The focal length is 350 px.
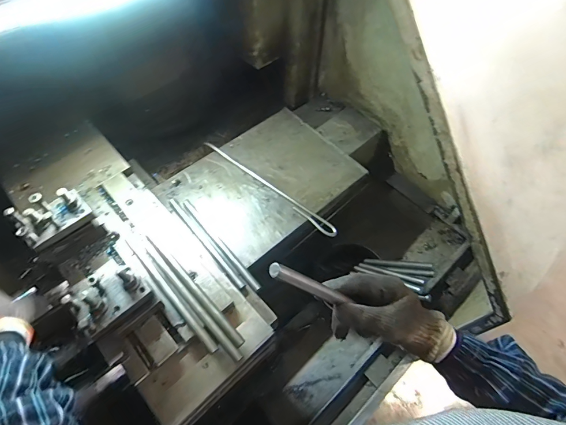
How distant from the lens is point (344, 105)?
3.433 feet

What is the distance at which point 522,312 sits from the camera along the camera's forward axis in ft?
5.38

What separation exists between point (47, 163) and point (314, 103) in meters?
0.72

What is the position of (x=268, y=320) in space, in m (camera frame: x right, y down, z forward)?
(-0.027, 0.200, 0.650)

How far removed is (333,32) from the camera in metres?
0.92

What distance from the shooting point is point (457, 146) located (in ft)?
1.11

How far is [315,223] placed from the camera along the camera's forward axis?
0.75 metres

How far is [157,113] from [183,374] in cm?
84.4

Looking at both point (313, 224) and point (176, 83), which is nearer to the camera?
point (313, 224)

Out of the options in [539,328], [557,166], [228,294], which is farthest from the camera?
[539,328]

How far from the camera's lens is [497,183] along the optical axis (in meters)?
0.39

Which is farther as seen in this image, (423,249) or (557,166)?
(423,249)

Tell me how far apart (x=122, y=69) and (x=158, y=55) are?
0.11 meters

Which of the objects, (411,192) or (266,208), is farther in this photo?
(411,192)

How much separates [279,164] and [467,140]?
533 mm

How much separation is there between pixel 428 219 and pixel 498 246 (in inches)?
25.56

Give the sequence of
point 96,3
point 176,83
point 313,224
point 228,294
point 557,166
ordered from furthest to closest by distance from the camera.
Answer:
point 176,83
point 96,3
point 313,224
point 228,294
point 557,166

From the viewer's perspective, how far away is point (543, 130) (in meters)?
0.42

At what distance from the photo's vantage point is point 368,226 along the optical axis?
1095 mm

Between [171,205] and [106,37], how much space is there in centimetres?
55.5

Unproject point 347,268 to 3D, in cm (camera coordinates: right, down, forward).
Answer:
(16.1, 14.1, 88.6)

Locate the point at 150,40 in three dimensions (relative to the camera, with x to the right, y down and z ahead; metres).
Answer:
(-0.371, -0.484, 0.990)

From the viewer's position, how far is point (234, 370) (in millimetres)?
552
